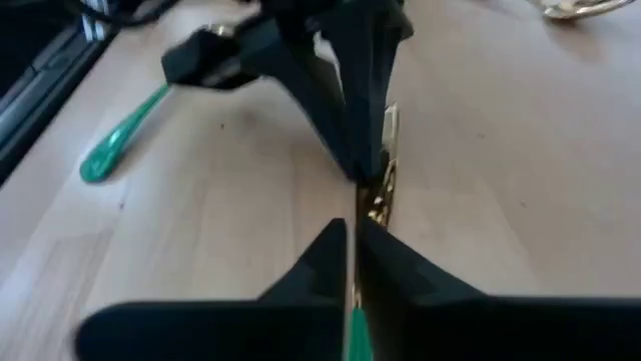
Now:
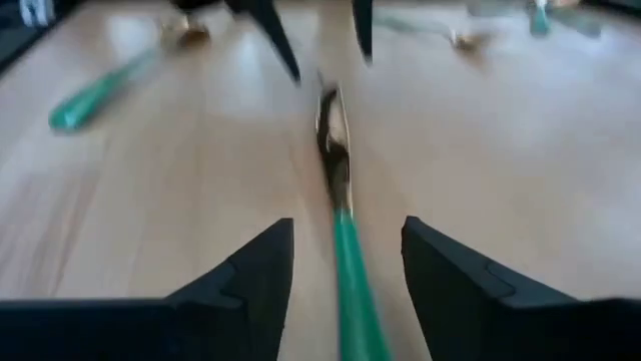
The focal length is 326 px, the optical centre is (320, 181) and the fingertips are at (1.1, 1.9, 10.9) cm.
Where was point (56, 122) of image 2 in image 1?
[84, 174]
